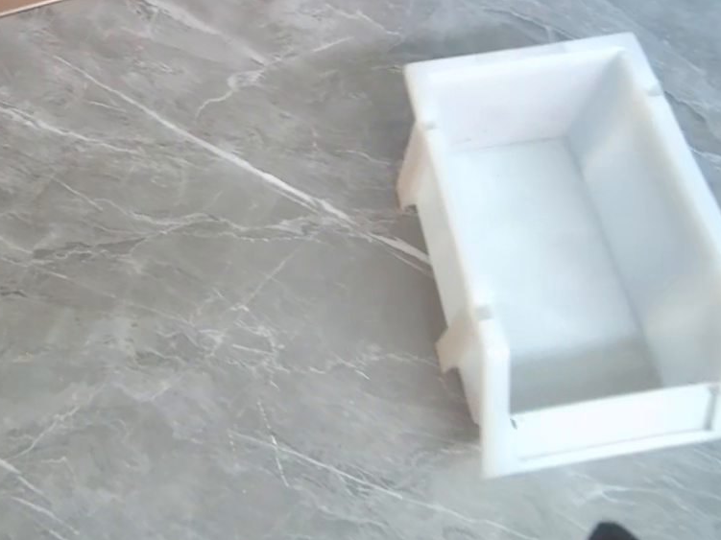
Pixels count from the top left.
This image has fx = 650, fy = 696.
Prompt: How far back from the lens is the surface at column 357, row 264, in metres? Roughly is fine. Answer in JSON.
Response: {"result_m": 0.37}

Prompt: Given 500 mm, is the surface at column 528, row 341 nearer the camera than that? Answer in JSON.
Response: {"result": true}

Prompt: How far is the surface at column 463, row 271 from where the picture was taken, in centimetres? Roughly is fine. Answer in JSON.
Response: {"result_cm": 29}

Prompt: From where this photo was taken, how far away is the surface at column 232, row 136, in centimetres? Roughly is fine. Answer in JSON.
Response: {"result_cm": 39}

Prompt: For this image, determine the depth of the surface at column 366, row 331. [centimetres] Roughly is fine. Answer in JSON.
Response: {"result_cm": 36}

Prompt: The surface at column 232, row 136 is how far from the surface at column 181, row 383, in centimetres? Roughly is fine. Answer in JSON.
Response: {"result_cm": 14}

